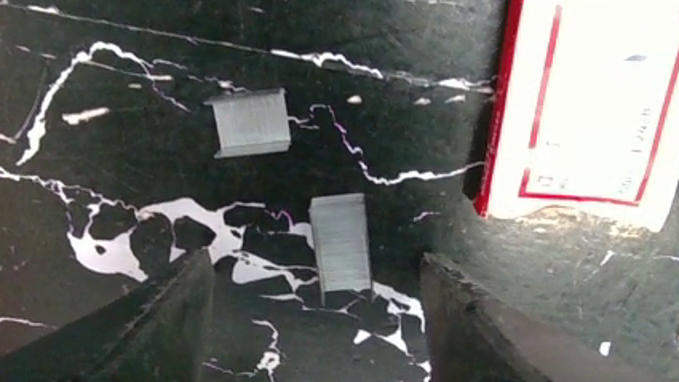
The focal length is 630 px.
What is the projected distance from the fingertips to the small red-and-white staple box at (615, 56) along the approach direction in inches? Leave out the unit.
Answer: 0.7
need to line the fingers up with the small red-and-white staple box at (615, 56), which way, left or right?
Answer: right
